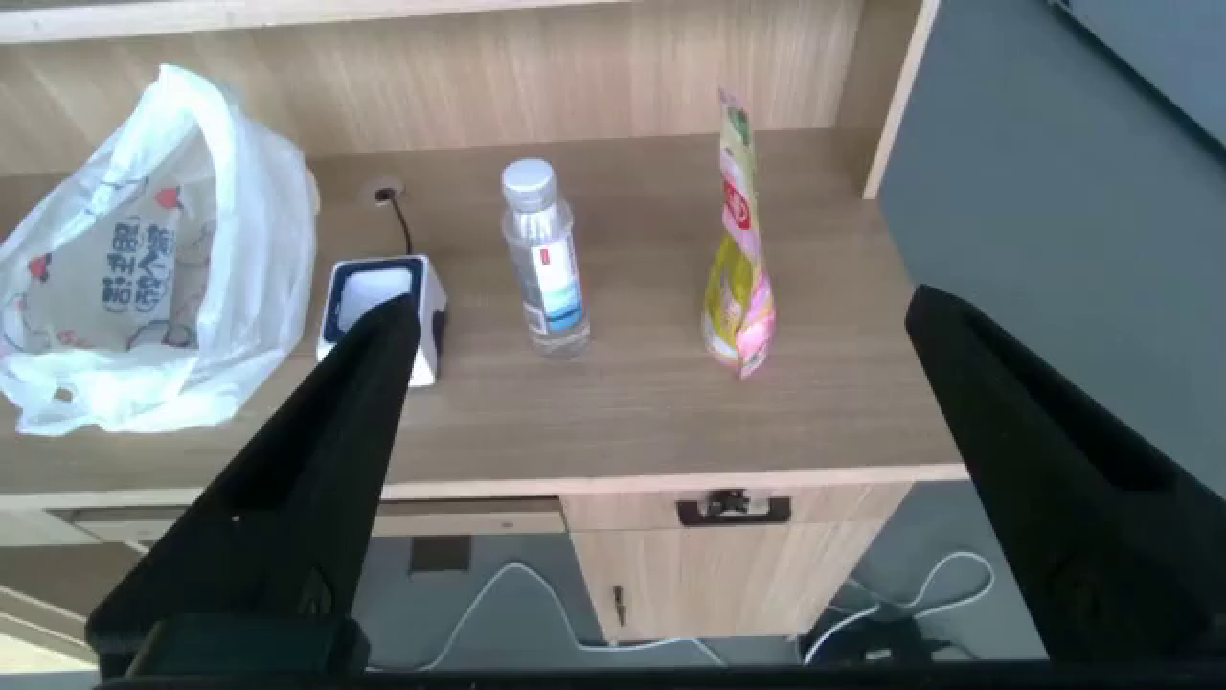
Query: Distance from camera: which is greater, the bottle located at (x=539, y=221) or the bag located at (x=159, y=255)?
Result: the bag
